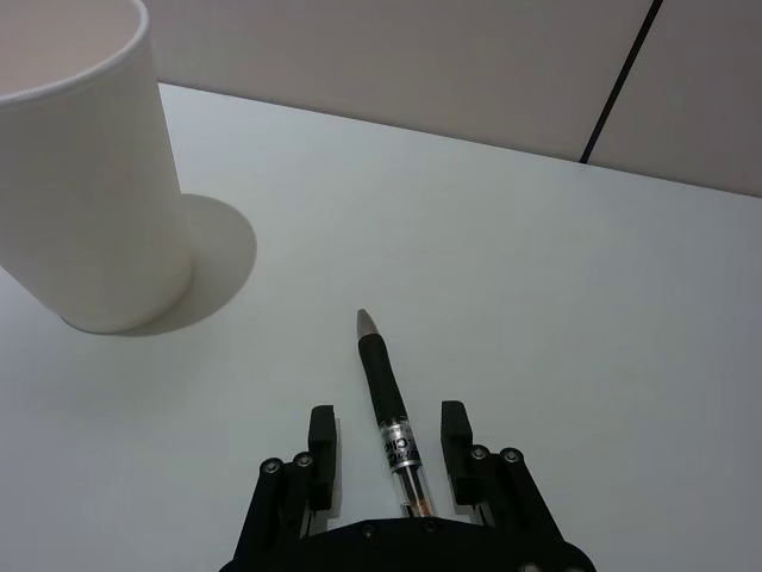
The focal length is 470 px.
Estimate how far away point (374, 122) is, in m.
0.34
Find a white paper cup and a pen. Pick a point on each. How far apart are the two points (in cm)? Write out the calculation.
White paper cup: pixel (93, 232), depth ≈ 17.4 cm
Pen: pixel (400, 447), depth ≈ 18.3 cm
Offset across the image ≈ 14.2 cm
Depth offset = 18.3 − 17.4 = 0.9 cm
Distance = √(offset across the image² + depth offset²) = √(14.2² + 0.9²) = 14.2 cm
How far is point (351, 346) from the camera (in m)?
0.24
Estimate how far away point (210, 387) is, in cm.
21.9
